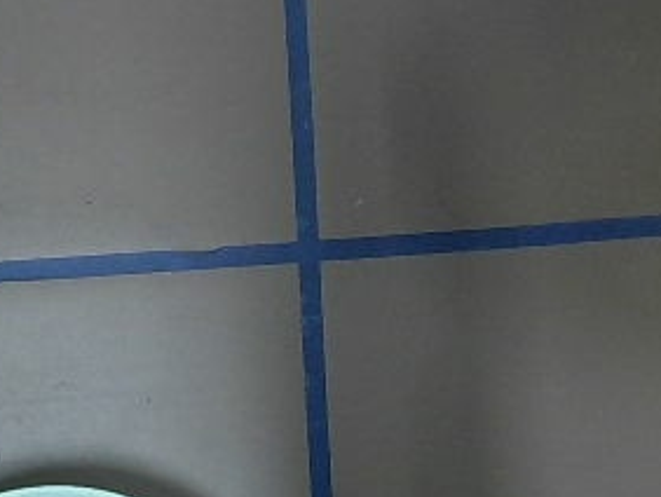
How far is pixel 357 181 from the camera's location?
50.9 centimetres

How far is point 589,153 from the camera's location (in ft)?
1.707

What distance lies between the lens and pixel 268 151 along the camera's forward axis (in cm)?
50.3

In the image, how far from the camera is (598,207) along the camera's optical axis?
1.712ft

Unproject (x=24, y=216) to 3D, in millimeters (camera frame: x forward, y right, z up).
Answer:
(491, -141, 15)

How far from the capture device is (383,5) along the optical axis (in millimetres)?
507

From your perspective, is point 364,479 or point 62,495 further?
point 364,479

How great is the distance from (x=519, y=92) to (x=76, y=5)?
0.676ft

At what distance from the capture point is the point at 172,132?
498 mm

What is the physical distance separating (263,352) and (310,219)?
0.217ft

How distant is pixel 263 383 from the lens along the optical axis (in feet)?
1.664

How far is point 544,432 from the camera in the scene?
52.3 centimetres

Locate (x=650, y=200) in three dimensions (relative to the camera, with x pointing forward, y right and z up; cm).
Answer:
(52.5, 14.6, 2.2)

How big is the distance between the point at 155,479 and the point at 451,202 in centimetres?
18.9

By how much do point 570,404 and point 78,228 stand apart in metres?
0.245

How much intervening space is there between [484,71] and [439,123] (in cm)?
3.1

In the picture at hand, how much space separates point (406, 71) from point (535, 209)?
0.087 metres

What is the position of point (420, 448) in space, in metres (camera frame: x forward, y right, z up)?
(0.517, 0.042, -0.095)

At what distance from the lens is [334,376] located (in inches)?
20.11

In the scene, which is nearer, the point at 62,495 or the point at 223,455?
the point at 62,495

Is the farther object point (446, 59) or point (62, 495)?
point (446, 59)
